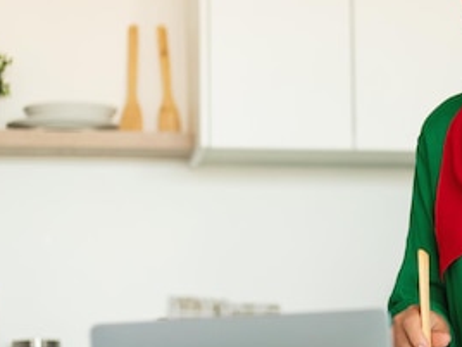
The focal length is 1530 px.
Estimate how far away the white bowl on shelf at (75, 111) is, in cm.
376.0
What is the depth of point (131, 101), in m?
3.92
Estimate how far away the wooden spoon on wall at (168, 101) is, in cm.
392.0
